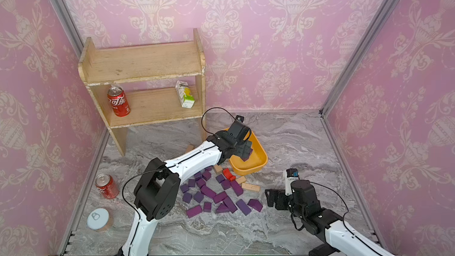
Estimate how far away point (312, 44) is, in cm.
95.9
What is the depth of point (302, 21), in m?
0.883
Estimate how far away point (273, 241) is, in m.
0.816
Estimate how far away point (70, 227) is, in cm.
89.8
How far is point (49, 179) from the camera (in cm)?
79.6
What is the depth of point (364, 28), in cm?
90.4
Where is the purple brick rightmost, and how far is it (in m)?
(255, 204), 0.880 m
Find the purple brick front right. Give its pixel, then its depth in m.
(245, 209), 0.887 m
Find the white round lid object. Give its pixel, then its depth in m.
(97, 218), 0.814 m
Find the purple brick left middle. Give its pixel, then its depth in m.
(186, 197), 0.908 m
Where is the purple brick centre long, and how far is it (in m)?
(208, 192), 0.922 m
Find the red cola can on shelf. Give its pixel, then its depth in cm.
(117, 99), 83.9 cm
